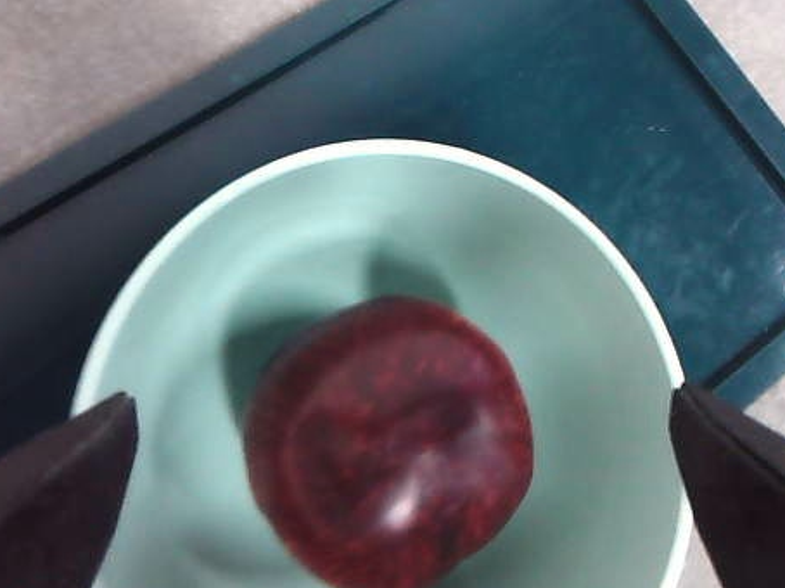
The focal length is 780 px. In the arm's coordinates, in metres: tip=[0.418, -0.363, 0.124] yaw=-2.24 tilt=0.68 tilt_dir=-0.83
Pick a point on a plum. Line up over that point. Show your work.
Plum: pixel (389, 450)
Spot straight below the gripper: (391, 422)
Offset right in the image: about 0.000 m
Offset up in the image: about -0.005 m
Image right, in the arm's axes = (cos(yaw), sin(yaw)) = (cos(-2.24), sin(-2.24)) = (-0.620, -0.784)
Image up, in the arm's axes = (-sin(yaw), cos(yaw)) = (0.784, -0.620)
Move = offset right * image right + offset up * image up = 0.000 * (-0.620, -0.784) + (-0.005) * (0.784, -0.620) = (-0.004, 0.003) m
Target = tip + move = (0.418, -0.363) + (-0.004, 0.003) = (0.414, -0.360) m
Length of the move = sqrt((-0.004)^2 + 0.003^2) = 0.005 m
Lined up before the move (within 0.02 m)? 0.005 < 0.02, so yes
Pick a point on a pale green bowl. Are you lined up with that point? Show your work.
Pale green bowl: pixel (568, 306)
Spot straight below the gripper: (391, 422)
Offset right in the image: about 0.042 m
Offset up in the image: about 0.027 m
Image right, in the arm's axes = (cos(yaw), sin(yaw)) = (cos(-2.24), sin(-2.24)) = (-0.620, -0.784)
Image up, in the arm's axes = (-sin(yaw), cos(yaw)) = (0.784, -0.620)
Move = offset right * image right + offset up * image up = 0.042 * (-0.620, -0.784) + 0.027 * (0.784, -0.620) = (-0.005, -0.050) m
Target = tip + move = (0.418, -0.363) + (-0.005, -0.050) = (0.413, -0.413) m
Length of the move = sqrt((-0.005)^2 + (-0.050)^2) = 0.050 m
Lined up (within 0.02 m)? 0.050 >= 0.02, so no
